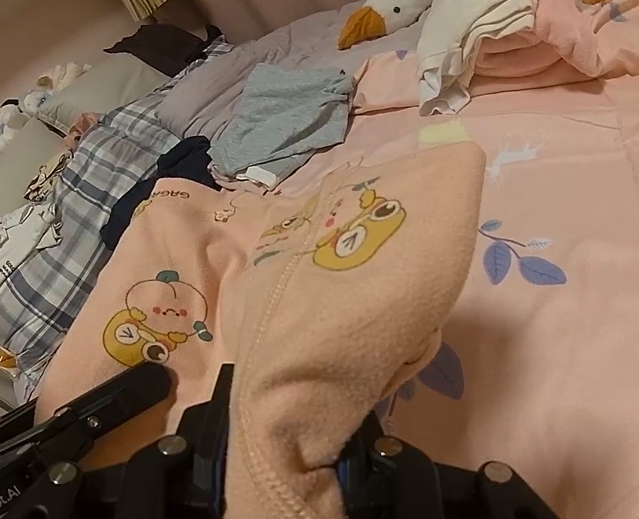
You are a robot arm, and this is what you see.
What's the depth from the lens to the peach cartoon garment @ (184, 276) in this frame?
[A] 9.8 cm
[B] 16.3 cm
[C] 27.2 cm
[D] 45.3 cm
B
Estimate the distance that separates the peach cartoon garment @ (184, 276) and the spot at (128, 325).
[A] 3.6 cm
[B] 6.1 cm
A
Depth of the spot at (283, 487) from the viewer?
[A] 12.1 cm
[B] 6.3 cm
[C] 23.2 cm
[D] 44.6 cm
B
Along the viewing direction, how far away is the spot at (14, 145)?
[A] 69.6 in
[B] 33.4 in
B
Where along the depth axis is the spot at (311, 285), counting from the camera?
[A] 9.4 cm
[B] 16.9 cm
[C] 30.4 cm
A
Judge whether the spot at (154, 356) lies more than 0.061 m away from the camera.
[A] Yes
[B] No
A
